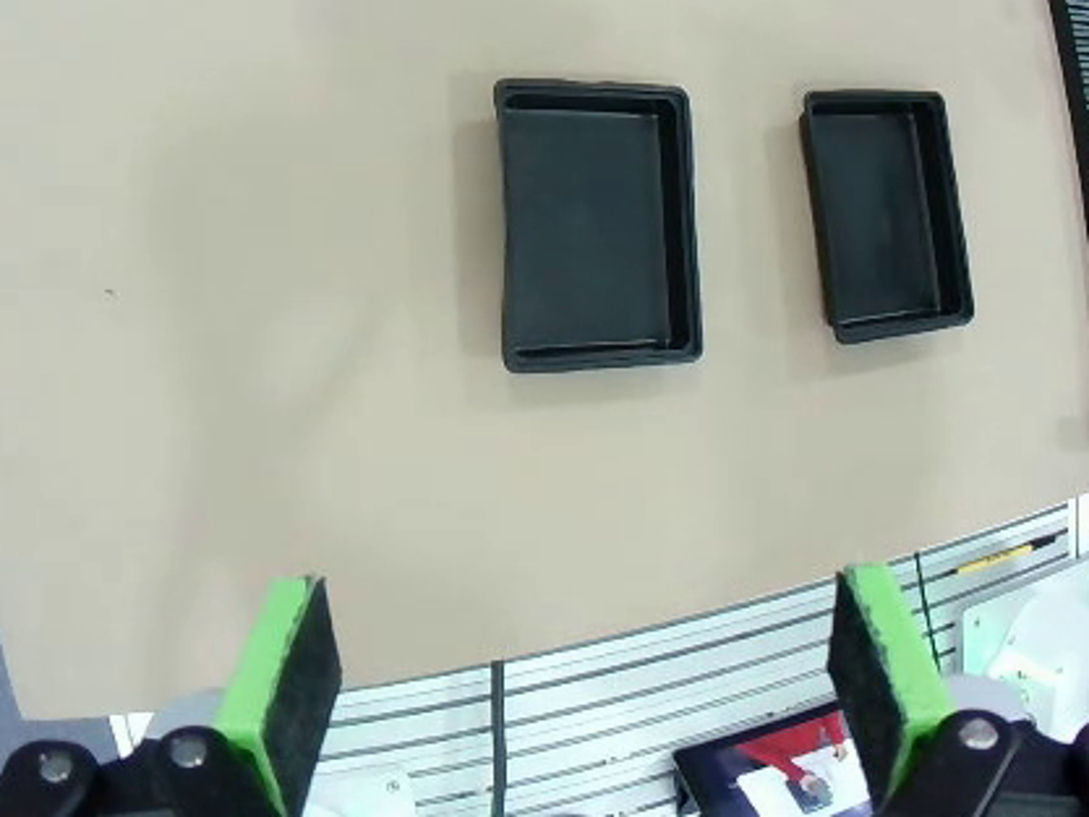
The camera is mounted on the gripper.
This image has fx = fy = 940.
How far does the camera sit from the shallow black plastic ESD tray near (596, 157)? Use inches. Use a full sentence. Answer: Relative to the camera, the shallow black plastic ESD tray near (596, 157) sits at a depth of 25.4 inches.
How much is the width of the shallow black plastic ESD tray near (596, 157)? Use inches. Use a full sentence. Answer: Edge to edge, the shallow black plastic ESD tray near (596, 157) spans 5.1 inches.
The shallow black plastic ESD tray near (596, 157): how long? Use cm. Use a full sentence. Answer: In the real world, the longest dimension of the shallow black plastic ESD tray near (596, 157) is about 18.9 centimeters.
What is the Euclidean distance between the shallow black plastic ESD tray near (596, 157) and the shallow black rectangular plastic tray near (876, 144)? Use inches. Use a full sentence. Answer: The segment joining the shallow black plastic ESD tray near (596, 157) and the shallow black rectangular plastic tray near (876, 144) has a length of 9.5 inches.
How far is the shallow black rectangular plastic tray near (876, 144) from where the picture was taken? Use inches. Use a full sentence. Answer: The shallow black rectangular plastic tray near (876, 144) has a depth from the camera of 28.5 inches.
